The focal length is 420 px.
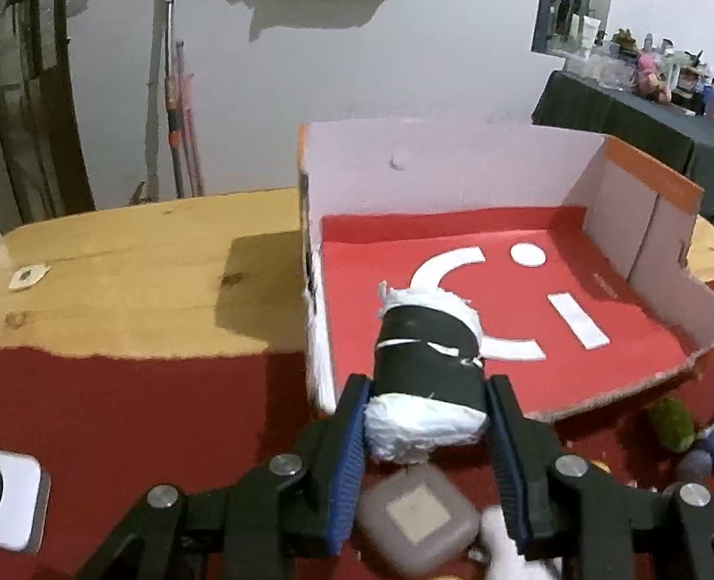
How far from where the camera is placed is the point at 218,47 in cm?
102.4

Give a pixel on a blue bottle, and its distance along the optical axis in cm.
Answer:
(711, 438), 16.5 cm

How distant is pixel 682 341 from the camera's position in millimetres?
240

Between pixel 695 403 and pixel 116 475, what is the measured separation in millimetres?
366

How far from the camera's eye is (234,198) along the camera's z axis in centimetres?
44.7

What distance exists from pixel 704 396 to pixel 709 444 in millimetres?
69

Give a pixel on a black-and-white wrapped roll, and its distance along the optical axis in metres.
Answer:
(428,370), 0.112 metres

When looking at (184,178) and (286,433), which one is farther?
(184,178)

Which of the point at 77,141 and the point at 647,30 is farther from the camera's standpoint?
the point at 647,30

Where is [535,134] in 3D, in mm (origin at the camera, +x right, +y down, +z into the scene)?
(149, -134, 320)

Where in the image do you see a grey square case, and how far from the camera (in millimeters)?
(417, 519), 164 millimeters

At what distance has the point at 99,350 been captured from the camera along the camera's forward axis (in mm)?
270

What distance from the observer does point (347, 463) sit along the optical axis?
88 millimetres

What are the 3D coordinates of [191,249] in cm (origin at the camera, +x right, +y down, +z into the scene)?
(-15.5, -3.7, 37.1)

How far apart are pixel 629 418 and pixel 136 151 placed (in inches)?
55.52

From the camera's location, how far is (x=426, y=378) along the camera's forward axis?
111 mm

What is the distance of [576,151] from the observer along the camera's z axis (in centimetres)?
32.7

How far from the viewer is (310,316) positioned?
0.725 ft

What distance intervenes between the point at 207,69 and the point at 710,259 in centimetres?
125.7

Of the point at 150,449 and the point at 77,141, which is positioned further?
the point at 77,141

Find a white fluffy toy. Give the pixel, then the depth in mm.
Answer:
[519, 572], 144 mm

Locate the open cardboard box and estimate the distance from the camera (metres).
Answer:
(653, 215), 0.274 metres
